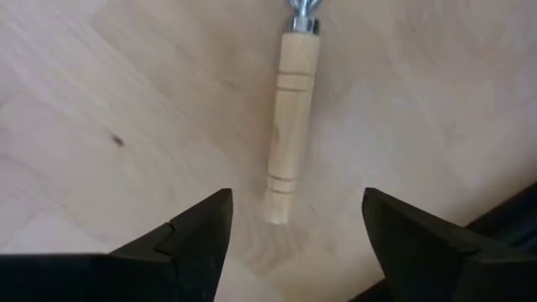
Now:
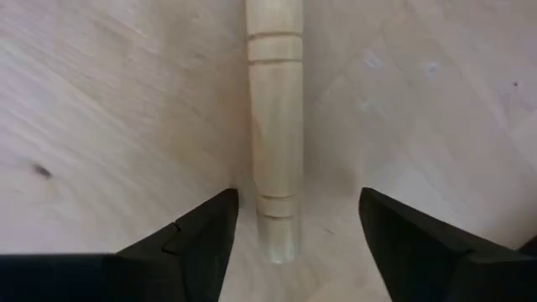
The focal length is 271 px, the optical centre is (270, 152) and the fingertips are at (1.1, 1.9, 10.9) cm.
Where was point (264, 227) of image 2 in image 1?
[270, 197]
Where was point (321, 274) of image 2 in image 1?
[303, 238]
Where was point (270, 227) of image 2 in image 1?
[274, 198]
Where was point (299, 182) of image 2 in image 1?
[299, 170]
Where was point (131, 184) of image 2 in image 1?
[179, 158]
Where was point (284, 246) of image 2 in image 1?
[282, 212]
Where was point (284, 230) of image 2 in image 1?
[283, 201]
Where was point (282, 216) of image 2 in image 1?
[283, 191]
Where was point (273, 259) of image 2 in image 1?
[272, 220]
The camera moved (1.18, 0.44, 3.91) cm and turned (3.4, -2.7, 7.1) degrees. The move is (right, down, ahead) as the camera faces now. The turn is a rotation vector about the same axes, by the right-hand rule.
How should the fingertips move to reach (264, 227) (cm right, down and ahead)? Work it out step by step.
In image 1: (270, 197)
Lens distortion: small
With the camera's turn undone = (270, 197) rotated by (-3.4, 2.7, -7.1) degrees = (289, 213)
Parallax in x = 289 - 264 = 25 px
Pixels from centre = 289 - 270 = 19 px
Depth = (focal length × move right - pixels from centre × move ahead) / parallax = (271 × 1.18 - 19 × 3.91) / 25 = (319.78 - 74.29) / 25 = 245.49 / 25 = 9.8 cm
Right of the camera = (x - centre x) × depth / focal length = (264 - 270) × 9.8 / 271 = -0.2 cm
Down from the camera = (y - centre y) × depth / focal length = (227 - 152) × 9.8 / 271 = 2.7 cm
Offset = (right, down, depth) - fingertips = (-0.2, 2.7, 9.8) - (1.1, 1.9, 10.9) = (-1.3, 0.8, -1.1) cm
If I closed now, would that point be between the fingertips? yes
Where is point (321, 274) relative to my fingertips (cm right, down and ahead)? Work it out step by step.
In image 1: (303, 238)
Lens distortion: small
With the camera's turn undone = (303, 238) rotated by (-3.4, 2.7, -7.1) degrees = (329, 251)
Parallax in y = 251 - 274 = -23 px
Pixels from centre = 251 - 152 = 99 px
Depth = (focal length × move down - pixels from centre × move ahead) / parallax = (271 × 0.44 - 99 × 3.91) / (-23) = (119.24 - 387.09) / (-23) = -267.85 / (-23) = 11.6 cm
Right of the camera = (x - centre x) × depth / focal length = (321 - 270) × 11.6 / 271 = 2.2 cm
Down from the camera = (y - centre y) × depth / focal length = (274 - 152) × 11.6 / 271 = 5.2 cm
Offset = (right, down, depth) - fingertips = (2.2, 5.2, 11.6) - (1.1, 1.9, 10.9) = (1.1, 3.3, 0.7) cm
If I closed now, would that point be between the fingertips? no
